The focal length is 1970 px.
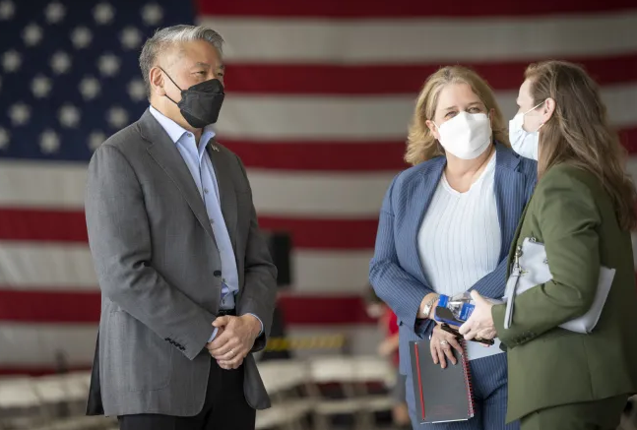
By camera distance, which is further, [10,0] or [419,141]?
[10,0]

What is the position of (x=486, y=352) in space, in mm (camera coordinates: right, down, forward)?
(467, 382, 5465)

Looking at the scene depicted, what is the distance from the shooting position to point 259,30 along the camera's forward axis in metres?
16.0

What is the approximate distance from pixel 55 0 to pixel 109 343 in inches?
427

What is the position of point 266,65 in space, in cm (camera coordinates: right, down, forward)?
(-42, -122, 1604)

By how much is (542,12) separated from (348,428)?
12.4ft

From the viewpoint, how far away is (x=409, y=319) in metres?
5.61

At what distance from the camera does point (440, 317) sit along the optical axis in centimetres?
526

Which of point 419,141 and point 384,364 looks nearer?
point 419,141

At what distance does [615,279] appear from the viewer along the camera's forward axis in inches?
183

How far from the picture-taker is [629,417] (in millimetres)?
15216

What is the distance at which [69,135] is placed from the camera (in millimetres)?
15725

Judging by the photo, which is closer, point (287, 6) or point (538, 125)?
point (538, 125)

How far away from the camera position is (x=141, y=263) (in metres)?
5.08

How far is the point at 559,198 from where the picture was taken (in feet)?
15.1

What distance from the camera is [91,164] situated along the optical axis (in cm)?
520

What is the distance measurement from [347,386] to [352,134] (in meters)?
2.08

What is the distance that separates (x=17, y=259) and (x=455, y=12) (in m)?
4.11

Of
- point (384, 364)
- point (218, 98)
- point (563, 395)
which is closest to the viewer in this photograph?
point (563, 395)

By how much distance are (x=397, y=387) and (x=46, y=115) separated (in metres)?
3.84

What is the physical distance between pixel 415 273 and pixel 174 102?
0.87 m

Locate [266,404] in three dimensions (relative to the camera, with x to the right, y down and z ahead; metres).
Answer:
(-0.14, 0.52, 5.43)

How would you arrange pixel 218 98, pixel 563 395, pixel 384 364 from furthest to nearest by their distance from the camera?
pixel 384 364 > pixel 218 98 > pixel 563 395
